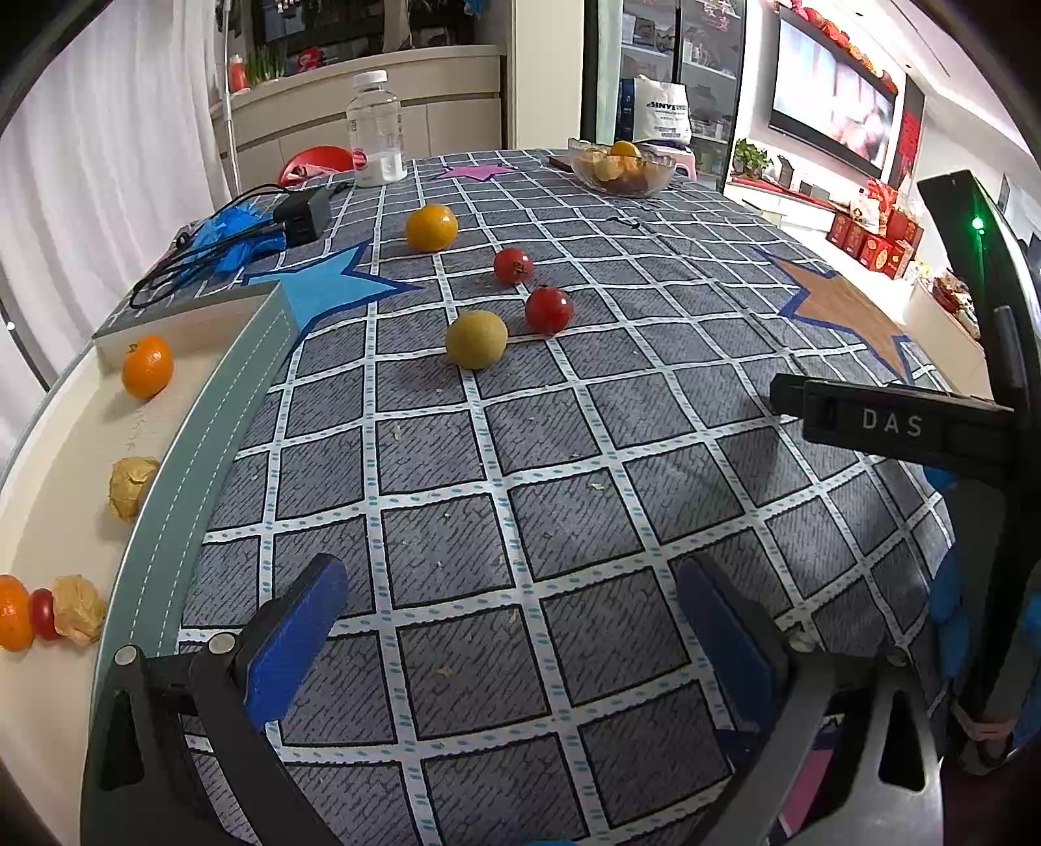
Which direction, right or left, gets the small yellow-green fruit at pixel (475,341) over to the brown star at pixel (829,300)? right
Look at the brown star at pixel (829,300). Is the small yellow-green fruit at pixel (475,341) closer to the camera than that, or farther? closer
Keeping the camera still, which direction would the black power adapter at pixel (305,215) have to move to be centred left-to-right in the image? Answer left or right. right
Is the small yellow-green fruit at pixel (475,341) under 2 inches across? yes
is the small yellow-green fruit at pixel (475,341) farther from the camera than the black power adapter at pixel (305,215) or closer? one word please closer
